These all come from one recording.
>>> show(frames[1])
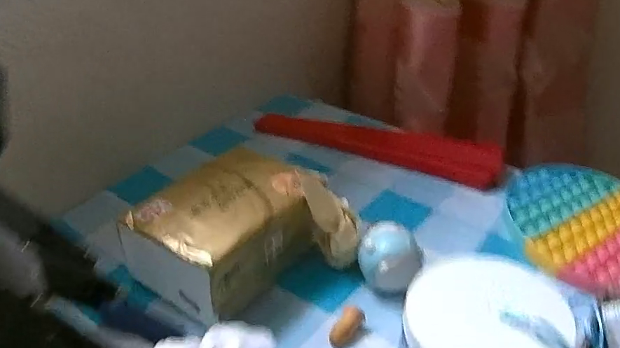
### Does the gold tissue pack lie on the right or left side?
left

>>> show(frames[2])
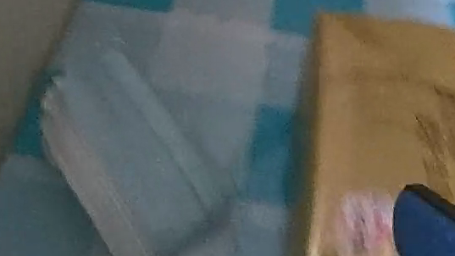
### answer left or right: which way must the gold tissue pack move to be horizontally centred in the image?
left

